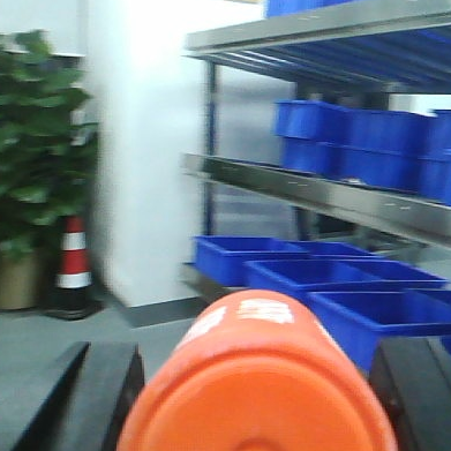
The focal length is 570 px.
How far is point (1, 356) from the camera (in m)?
2.72
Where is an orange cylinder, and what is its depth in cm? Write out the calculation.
Location: (261, 419)
Endpoints: (135, 403), (380, 403)
Apparent size = 380 - 135 = 245 px
Physical size ~ 3.6 cm
Distance from the camera = focal length * physical size / apparent size = 570 * 3.6 / 245 = 8.4 cm
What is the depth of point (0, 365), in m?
2.64
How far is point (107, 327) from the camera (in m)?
3.07
